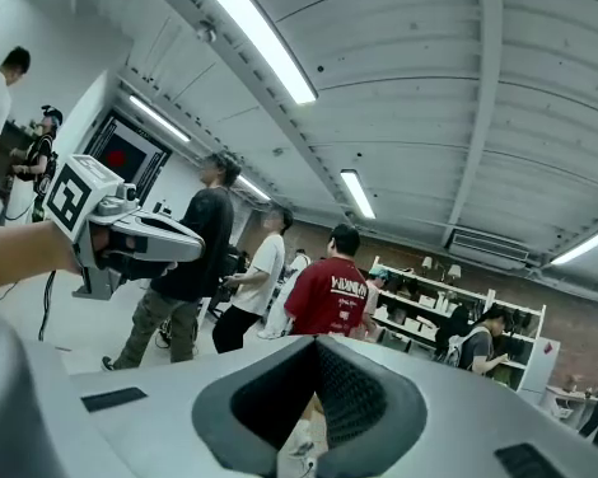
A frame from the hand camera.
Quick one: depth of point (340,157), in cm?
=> roughly 272.7 centimeters
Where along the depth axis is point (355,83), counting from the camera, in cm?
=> roughly 147.3 centimeters
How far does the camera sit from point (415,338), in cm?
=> roughly 268.4 centimeters
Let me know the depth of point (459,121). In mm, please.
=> roughly 1251 millimeters
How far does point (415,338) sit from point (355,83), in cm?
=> roughly 367.3 centimeters
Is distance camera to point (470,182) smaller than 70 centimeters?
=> no
